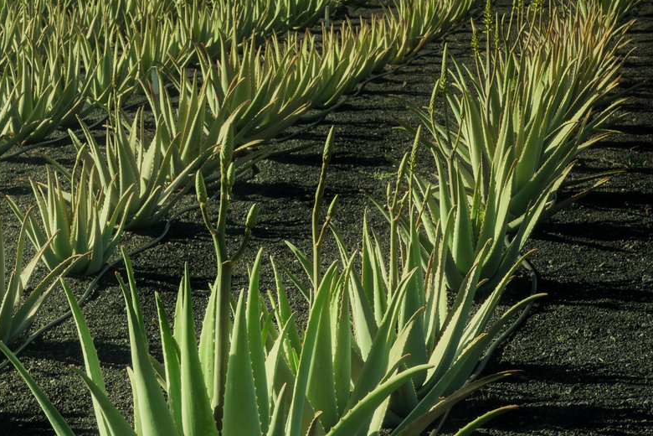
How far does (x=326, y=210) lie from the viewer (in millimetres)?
4051

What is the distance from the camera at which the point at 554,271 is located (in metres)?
3.29

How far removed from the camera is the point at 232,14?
6.10m

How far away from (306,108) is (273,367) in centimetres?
303

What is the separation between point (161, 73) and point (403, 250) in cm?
333

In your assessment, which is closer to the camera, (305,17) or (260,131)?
(260,131)

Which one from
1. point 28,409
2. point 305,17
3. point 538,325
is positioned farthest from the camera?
point 305,17

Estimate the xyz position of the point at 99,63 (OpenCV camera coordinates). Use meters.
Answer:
(-1.18, -0.81, 4.95)

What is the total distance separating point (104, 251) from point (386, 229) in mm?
1078

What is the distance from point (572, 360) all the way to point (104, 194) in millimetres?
1482

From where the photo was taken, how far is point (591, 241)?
357 cm

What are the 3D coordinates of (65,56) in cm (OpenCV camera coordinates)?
(-133, -82, 482)

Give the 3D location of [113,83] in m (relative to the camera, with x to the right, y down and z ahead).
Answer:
(-1.05, -0.66, 4.68)

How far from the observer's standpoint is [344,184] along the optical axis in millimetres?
4167

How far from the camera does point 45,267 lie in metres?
3.08

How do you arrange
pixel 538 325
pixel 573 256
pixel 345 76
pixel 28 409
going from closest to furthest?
pixel 28 409 → pixel 538 325 → pixel 573 256 → pixel 345 76

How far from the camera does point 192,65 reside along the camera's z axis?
650 cm

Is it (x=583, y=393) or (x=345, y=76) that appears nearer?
(x=583, y=393)

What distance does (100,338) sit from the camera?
267cm

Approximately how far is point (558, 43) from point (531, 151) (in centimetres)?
96

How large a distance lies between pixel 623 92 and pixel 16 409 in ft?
15.1

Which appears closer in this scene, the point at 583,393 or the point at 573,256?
the point at 583,393

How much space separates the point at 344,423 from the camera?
1473 millimetres
